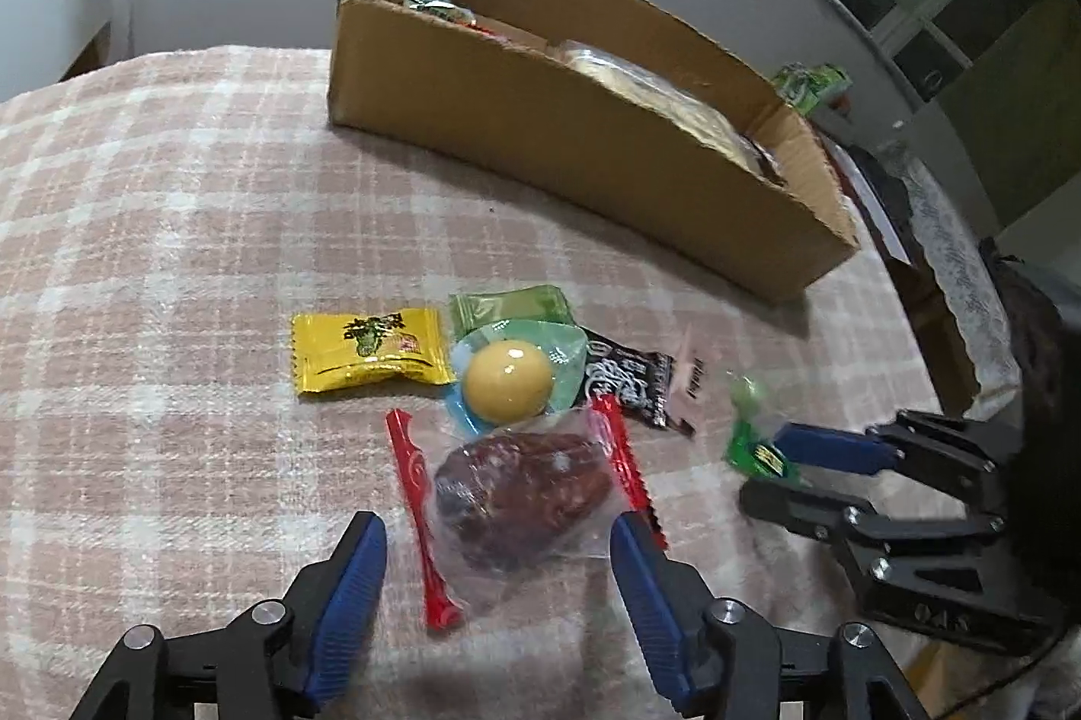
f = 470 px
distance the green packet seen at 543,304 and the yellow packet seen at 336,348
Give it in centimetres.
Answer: Just about 7.3 cm.
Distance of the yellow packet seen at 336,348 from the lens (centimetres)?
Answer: That's 13.0 cm.
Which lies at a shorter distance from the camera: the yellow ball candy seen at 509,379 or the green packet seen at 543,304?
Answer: The yellow ball candy is the nearer one.
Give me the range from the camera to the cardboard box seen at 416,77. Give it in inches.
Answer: Looks like 5.5 in.
